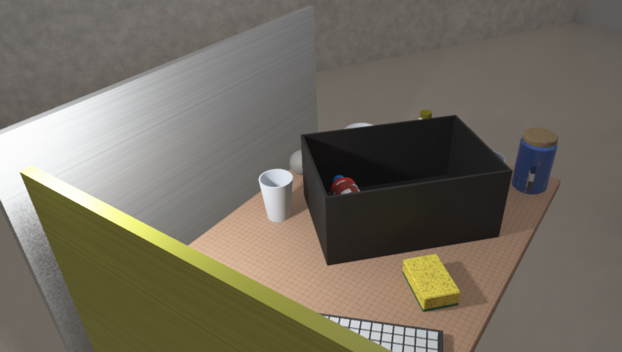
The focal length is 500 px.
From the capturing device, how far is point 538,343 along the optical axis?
1.601 m

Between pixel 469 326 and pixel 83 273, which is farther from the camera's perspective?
pixel 469 326

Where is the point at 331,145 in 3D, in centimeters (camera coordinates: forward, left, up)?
(118.4, -4.9, 7.1)

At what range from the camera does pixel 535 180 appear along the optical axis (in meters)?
1.187

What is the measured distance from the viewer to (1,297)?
1862mm

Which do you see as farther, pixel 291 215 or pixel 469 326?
pixel 291 215

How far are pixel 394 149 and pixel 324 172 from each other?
7.09 inches

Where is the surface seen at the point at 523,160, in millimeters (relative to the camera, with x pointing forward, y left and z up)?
(1182, -497, 37)

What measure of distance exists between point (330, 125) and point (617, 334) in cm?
176.1

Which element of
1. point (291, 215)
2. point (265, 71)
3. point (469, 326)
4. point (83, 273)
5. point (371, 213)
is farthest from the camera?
point (265, 71)

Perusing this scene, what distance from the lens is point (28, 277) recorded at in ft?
6.383

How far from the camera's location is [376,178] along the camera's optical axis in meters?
1.260

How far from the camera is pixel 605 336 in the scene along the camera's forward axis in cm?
161.3

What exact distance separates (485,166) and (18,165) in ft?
3.007

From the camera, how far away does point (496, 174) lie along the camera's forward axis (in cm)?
99.5

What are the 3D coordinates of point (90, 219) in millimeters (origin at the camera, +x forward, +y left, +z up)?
(686, 300, -59)

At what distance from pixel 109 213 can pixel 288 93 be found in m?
0.903

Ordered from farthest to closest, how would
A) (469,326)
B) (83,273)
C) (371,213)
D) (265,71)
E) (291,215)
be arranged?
(265,71) → (291,215) → (371,213) → (469,326) → (83,273)

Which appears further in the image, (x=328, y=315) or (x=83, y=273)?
(x=328, y=315)

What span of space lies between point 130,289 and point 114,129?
42.8 cm

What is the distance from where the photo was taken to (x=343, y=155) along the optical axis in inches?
47.40

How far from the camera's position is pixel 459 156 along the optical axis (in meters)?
1.212

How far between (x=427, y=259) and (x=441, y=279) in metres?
0.057
